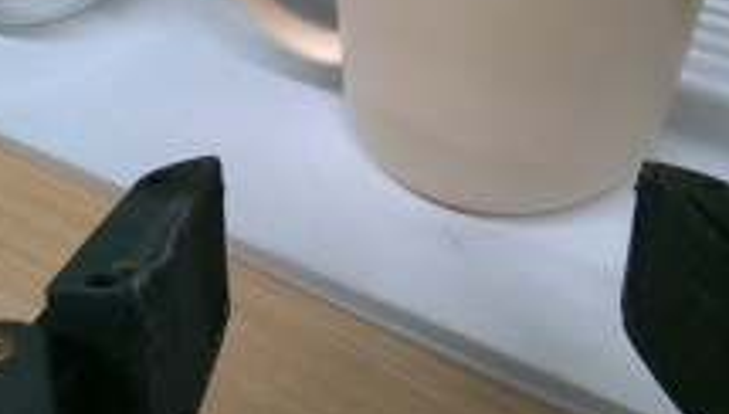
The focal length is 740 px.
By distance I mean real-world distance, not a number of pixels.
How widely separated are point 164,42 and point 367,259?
0.10 metres

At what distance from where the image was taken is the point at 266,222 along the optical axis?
0.19 m

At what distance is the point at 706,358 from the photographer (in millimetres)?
85

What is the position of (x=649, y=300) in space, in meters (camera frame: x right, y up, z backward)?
(0.037, -0.012, -0.096)

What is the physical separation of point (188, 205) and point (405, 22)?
74 millimetres

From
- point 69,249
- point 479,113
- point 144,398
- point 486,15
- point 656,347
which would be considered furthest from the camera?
point 69,249

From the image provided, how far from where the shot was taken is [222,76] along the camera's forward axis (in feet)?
0.73

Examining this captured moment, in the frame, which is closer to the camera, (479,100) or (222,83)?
(479,100)

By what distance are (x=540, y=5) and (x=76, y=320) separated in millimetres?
96

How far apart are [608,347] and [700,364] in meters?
0.08

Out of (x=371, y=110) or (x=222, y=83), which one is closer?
(x=371, y=110)

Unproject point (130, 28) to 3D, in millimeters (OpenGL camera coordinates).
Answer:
(-76, 58, -238)

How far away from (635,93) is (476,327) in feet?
0.20

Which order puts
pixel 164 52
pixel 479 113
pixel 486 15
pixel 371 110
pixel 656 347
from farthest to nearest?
pixel 164 52 > pixel 371 110 > pixel 479 113 > pixel 486 15 > pixel 656 347

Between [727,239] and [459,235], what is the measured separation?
0.337 ft

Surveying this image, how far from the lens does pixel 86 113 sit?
0.22 meters

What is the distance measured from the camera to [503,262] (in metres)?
0.18

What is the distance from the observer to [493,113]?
0.504ft

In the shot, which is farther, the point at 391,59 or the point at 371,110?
the point at 371,110

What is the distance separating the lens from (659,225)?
94 millimetres

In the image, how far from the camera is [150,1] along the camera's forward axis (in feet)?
0.80

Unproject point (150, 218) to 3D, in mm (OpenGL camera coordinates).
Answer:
(-24, -1, -83)

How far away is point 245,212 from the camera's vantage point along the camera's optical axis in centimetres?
19.2
